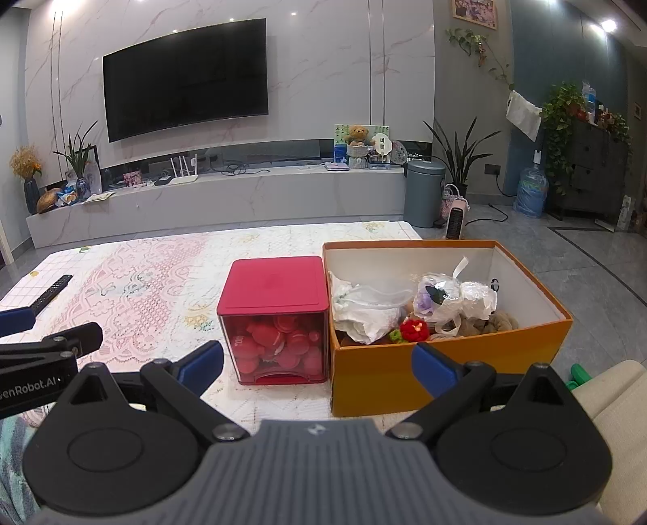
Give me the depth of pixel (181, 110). ~161 centimetres
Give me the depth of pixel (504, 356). ~27 centimetres
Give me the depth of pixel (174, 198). ~175 centimetres
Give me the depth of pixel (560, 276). ~125 centimetres
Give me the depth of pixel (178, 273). ~58 centimetres
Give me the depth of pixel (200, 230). ~183 centimetres
